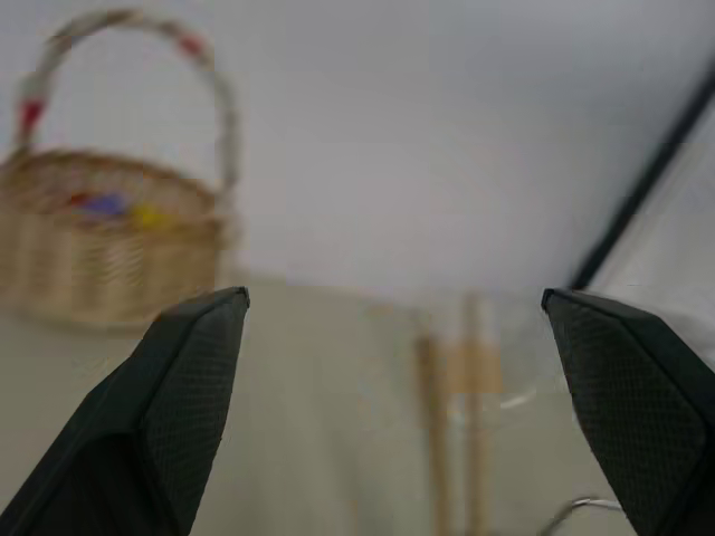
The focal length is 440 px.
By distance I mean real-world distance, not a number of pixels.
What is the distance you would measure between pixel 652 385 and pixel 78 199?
51.5 centimetres

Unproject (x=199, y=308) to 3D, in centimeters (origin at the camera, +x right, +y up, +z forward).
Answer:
(-2.8, -0.7, 8.0)

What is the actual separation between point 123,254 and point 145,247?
18 millimetres

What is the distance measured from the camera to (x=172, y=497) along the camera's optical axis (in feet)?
0.21

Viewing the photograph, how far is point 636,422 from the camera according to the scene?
0.07 metres

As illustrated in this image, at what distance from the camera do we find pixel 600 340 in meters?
0.08

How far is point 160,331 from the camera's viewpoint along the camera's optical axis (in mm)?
73

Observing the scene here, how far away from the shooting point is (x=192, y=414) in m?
0.07

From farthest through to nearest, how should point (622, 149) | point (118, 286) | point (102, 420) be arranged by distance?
1. point (622, 149)
2. point (118, 286)
3. point (102, 420)

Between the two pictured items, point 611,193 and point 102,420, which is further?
point 611,193

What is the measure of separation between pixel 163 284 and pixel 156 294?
0.034ft

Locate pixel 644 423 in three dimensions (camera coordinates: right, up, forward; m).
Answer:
(0.045, -0.024, 0.069)

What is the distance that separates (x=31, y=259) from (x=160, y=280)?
3.71 inches

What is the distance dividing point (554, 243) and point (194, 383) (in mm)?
872

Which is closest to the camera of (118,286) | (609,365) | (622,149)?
(609,365)

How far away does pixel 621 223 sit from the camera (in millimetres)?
840

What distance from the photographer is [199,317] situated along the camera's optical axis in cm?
7.6

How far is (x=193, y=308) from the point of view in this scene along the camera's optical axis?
0.08 metres

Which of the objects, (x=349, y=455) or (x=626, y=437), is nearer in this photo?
(x=626, y=437)

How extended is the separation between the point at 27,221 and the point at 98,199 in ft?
0.41

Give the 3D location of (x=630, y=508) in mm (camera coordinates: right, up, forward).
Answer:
(45, -40, 73)

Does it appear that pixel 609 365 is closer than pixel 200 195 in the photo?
Yes

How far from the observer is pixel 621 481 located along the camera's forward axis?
0.07 m
